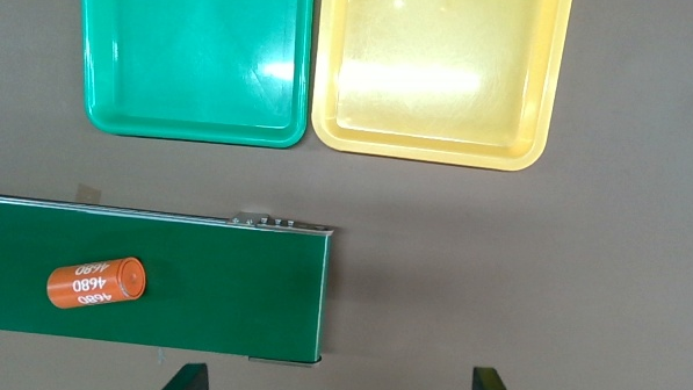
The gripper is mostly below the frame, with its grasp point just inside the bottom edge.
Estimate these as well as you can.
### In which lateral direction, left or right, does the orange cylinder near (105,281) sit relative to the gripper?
left

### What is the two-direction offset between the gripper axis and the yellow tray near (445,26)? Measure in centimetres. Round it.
right by 9 centimetres, up by 23 centimetres

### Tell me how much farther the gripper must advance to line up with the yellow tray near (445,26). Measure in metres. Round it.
0.37 metres

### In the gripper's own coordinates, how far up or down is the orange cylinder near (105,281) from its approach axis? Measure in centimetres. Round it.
down by 4 centimetres

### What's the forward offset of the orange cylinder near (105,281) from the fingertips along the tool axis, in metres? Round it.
0.30 metres

